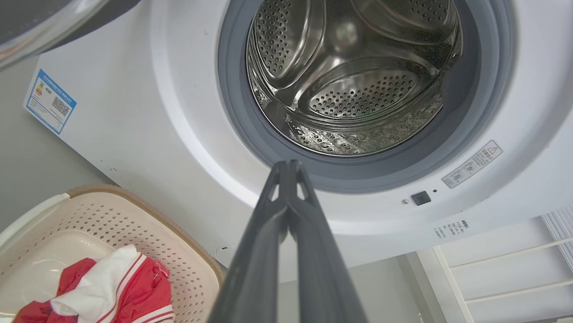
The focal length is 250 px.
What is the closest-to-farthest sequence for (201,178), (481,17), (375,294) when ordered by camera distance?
(481,17), (201,178), (375,294)

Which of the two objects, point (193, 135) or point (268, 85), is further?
point (268, 85)

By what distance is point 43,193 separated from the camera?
42.2 cm

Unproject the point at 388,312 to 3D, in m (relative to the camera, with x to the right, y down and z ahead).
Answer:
(0.474, 0.703, 1.160)

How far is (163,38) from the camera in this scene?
312 millimetres

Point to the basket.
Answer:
[183,252]

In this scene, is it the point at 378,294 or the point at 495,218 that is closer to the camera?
the point at 495,218

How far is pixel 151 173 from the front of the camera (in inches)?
17.69

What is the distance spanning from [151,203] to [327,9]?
57.7 cm

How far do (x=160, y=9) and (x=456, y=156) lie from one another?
0.418 metres

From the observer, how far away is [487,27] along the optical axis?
0.769 feet

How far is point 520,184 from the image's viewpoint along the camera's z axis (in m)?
0.312

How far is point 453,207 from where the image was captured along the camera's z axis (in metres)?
0.365

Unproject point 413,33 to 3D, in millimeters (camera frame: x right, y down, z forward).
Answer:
(304, -309, 581)

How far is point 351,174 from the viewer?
0.402 meters

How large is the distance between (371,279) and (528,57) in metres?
1.137

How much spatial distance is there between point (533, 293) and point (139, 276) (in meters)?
2.338

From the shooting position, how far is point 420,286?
1630mm
